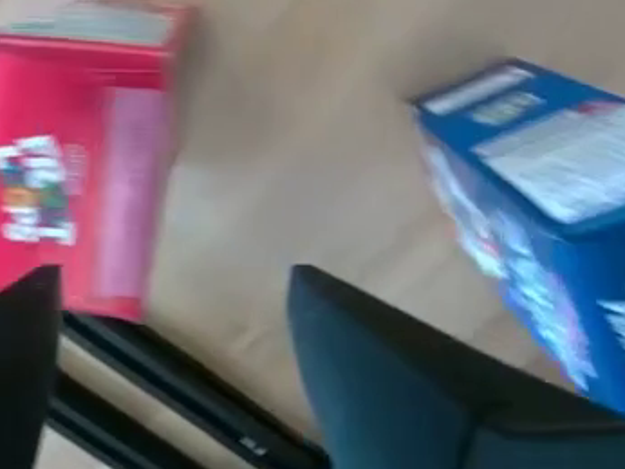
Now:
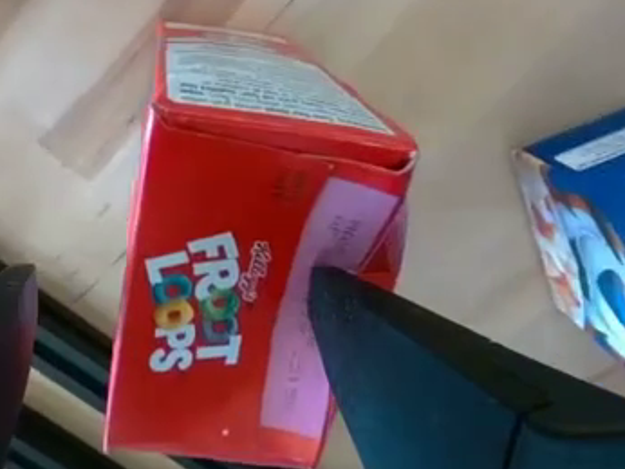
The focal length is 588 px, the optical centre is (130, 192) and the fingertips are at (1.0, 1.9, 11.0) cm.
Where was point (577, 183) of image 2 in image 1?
[436, 125]
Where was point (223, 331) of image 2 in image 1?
[58, 217]
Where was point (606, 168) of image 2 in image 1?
[461, 112]
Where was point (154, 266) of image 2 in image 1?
out of view
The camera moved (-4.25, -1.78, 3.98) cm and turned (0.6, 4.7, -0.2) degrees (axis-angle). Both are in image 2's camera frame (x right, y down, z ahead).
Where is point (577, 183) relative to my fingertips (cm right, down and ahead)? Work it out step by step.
Match in image 1: (436, 125)
Lens distortion: small
Without the rotation = (436, 125) rotated by (-0.6, -4.7, 0.2) degrees = (377, 135)
Parallax in x = 377 - 577 = -200 px
Pixels from centre = 377 - 130 = 247 px
Depth = (focal length * move right - pixels from centre * move ahead) / parallax = (588 * (-4.25) - 247 * 3.98) / (-200) = (-2499 - 983.06) / (-200) = -3482.06 / (-200) = 17.4 cm
Right of the camera ~ 13.4 cm
Down from the camera ~ -0.3 cm
From the fingertips = (right, down, depth) - fingertips = (13.4, -0.3, 17.4) - (1.0, 1.9, 11.0) = (12.4, -2.2, 6.4) cm
Is that point where the fingertips would close? no
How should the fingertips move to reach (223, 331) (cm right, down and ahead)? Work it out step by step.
Match in image 1: (58, 217)
Lens distortion: small
Without the rotation = (58, 217) rotated by (-0.6, -4.7, 0.2) degrees = (8, 223)
Parallax in x = 8 - 223 = -215 px
Pixels from centre = 8 - 130 = -122 px
Depth = (focal length * move right - pixels from centre * move ahead) / parallax = (588 * (-4.25) - (-122) * 3.98) / (-215) = (-2499 - (-485.56)) / (-215) = -2013.44 / (-215) = 9.4 cm
Right of the camera = (x - centre x) * depth / focal length = (223 - 130) * 9.4 / 588 = 1.5 cm
Down from the camera = (y - centre y) * depth / focal length = (331 - 192) * 9.4 / 588 = 2.2 cm
From the fingertips = (right, down, depth) - fingertips = (1.5, 2.2, 9.4) - (1.0, 1.9, 11.0) = (0.5, 0.3, -1.6) cm
Is that point where the fingertips would close? yes
